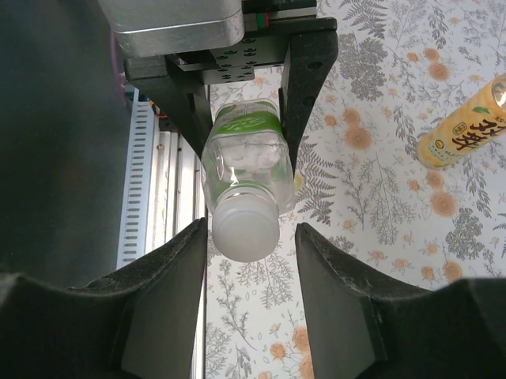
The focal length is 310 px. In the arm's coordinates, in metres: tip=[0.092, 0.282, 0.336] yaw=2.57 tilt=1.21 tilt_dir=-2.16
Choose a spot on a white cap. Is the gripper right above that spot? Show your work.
White cap: pixel (245, 219)
Spot straight below the gripper: (250, 228)
Error right in the picture ≈ -0.002 m
Error up in the picture ≈ 0.002 m
Picture right, in the arm's axes = (cos(yaw), sin(yaw)) = (cos(2.57), sin(2.57)) = (-0.841, 0.541)
Picture up, in the arm's axes = (-sin(yaw), cos(yaw)) = (-0.541, -0.841)
Move = error right × picture right + error up × picture up = -0.002 × (-0.841, 0.541) + 0.002 × (-0.541, -0.841) = (0.001, -0.003) m
New position = tip + move = (0.092, 0.282) + (0.001, -0.003) = (0.093, 0.279) m
Length of the move = √(0.001² + (-0.003)²) = 0.003 m
Lined up (within 0.02 m)? 0.003 < 0.02, so yes
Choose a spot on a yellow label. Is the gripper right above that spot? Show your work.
Yellow label: pixel (478, 121)
Spot straight below the gripper: (250, 228)
Error right in the picture ≈ 0.292 m
Error up in the picture ≈ 0.177 m
Picture right, in the arm's axes = (cos(yaw), sin(yaw)) = (cos(2.57), sin(2.57)) = (-0.841, 0.541)
Picture up, in the arm's axes = (-sin(yaw), cos(yaw)) = (-0.541, -0.841)
Move = error right × picture right + error up × picture up = 0.292 × (-0.841, 0.541) + 0.177 × (-0.541, -0.841) = (-0.341, 0.009) m
New position = tip + move = (0.092, 0.282) + (-0.341, 0.009) = (-0.249, 0.291) m
Length of the move = √((-0.341)² + 0.009²) = 0.341 m
Lined up (within 0.02 m)? 0.341 ≥ 0.02, so no
